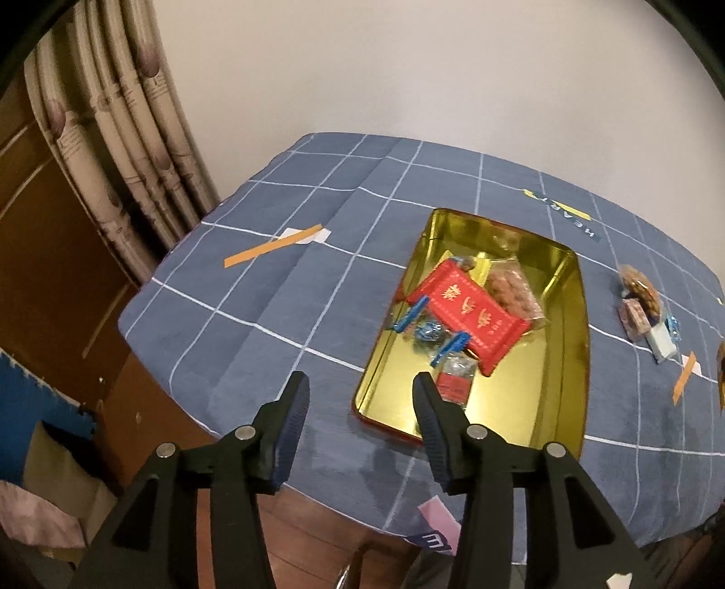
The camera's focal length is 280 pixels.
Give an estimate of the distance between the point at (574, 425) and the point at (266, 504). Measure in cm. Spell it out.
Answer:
seventy-five centimetres
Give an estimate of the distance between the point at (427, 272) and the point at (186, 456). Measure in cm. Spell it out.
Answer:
twenty-seven centimetres
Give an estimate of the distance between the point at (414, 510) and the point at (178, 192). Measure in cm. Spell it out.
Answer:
one hundred three centimetres
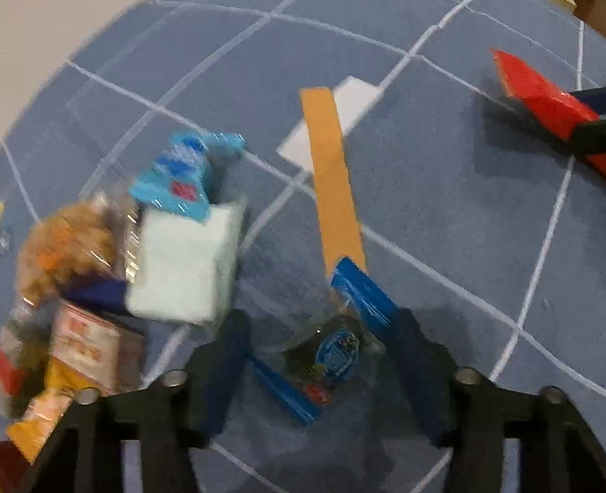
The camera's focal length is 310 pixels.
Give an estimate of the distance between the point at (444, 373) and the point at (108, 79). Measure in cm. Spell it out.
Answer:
thirty-two centimetres
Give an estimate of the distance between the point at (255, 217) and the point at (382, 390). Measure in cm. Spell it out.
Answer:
ten centimetres
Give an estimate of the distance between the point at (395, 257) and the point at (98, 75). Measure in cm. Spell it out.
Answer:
thirty-one centimetres
